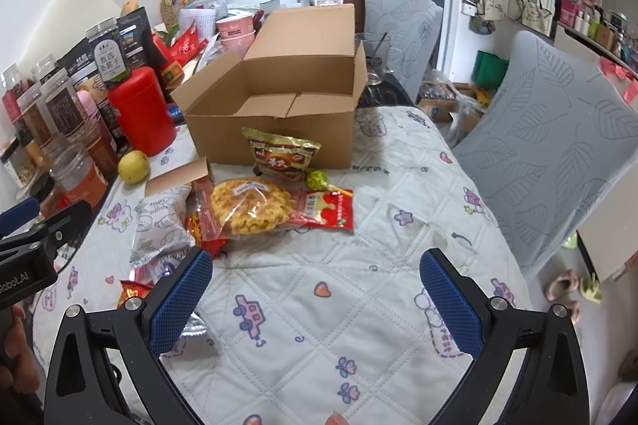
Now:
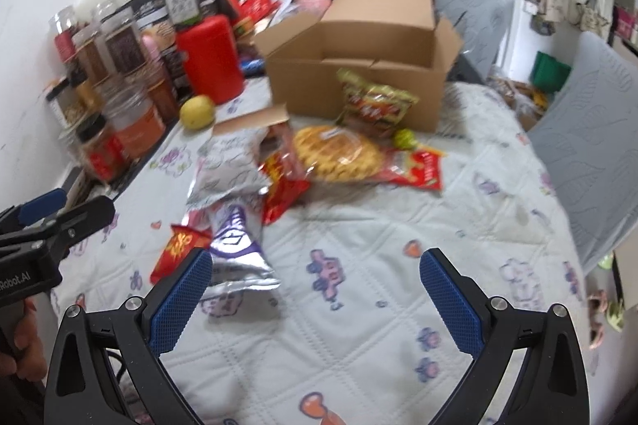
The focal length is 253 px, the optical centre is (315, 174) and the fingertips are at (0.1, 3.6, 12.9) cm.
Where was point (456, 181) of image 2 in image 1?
[369, 217]
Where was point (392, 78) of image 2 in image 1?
[300, 124]
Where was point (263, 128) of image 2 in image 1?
[186, 185]
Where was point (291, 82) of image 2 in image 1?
[210, 134]
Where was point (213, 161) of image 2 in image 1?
[145, 224]
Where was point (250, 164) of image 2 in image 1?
[175, 223]
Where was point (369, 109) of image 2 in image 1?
[275, 161]
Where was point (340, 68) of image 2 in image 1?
[245, 123]
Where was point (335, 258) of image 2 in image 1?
[255, 302]
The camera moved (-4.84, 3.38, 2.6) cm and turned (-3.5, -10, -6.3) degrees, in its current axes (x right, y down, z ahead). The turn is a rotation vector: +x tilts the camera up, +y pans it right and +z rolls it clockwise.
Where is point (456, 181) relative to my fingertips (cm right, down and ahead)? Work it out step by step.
In image 1: (369, 217)
Lens distortion: too large to triangulate
Estimated depth ≈ 24.7 cm
Right of the camera ≈ 15.4 cm
Down from the camera ≈ 0.8 cm
Offset = (right, down, depth) - fingertips = (15.4, 0.8, 24.7) - (0.1, 3.6, 12.9) = (15.3, -2.8, 11.8) cm
Is that point where the fingertips would close? no
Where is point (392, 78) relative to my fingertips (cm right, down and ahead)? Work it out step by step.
In image 1: (300, 124)
Lens distortion: too large to triangulate
Estimated depth ≈ 26.3 cm
Right of the camera ≈ 8.6 cm
Down from the camera ≈ -10.9 cm
Offset = (right, down, depth) - fingertips = (8.6, -10.9, 26.3) - (0.1, 3.6, 12.9) = (8.5, -14.5, 13.4) cm
Is that point where the fingertips would close? no
